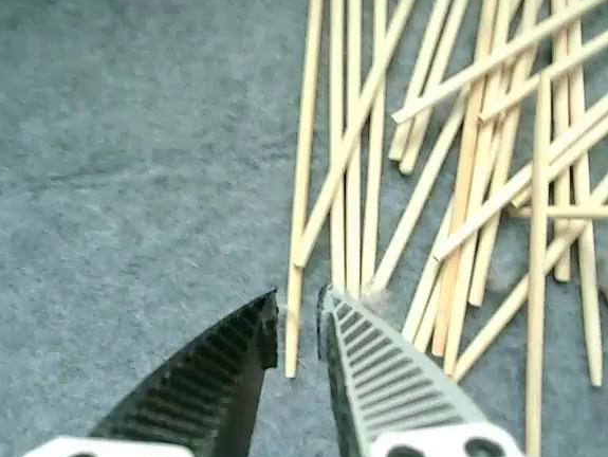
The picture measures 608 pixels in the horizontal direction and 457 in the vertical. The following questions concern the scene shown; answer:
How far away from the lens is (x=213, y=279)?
0.22 m

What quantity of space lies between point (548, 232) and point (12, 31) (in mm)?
270

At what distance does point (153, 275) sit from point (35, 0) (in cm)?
15.1

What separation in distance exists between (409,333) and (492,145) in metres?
0.09

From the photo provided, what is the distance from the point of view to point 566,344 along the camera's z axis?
19.8 cm

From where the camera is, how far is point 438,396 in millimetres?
91

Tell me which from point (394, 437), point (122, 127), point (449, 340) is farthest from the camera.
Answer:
point (122, 127)

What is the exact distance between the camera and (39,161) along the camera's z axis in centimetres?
23.1

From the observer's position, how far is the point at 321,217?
0.20 m

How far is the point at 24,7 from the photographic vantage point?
0.786 ft

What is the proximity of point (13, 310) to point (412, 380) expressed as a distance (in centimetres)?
20.9

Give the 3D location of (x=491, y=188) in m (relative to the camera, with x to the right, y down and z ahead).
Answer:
(0.077, -0.016, 0.197)

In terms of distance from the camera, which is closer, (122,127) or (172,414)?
(172,414)

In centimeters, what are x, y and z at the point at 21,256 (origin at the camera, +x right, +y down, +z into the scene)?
(-13.5, 1.3, 23.0)

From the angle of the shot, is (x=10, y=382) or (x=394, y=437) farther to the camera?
(x=10, y=382)

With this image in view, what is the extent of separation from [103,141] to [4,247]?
2.77 inches

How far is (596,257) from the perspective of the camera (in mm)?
197

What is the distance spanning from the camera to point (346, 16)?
0.714 ft

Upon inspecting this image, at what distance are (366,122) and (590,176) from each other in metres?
0.10

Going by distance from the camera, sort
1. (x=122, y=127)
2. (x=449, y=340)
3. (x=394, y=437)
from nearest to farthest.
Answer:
(x=394, y=437), (x=449, y=340), (x=122, y=127)

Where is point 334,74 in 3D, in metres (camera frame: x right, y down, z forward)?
(0.013, -0.068, 0.211)

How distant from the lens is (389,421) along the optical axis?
3.38 inches

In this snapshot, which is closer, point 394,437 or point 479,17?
point 394,437
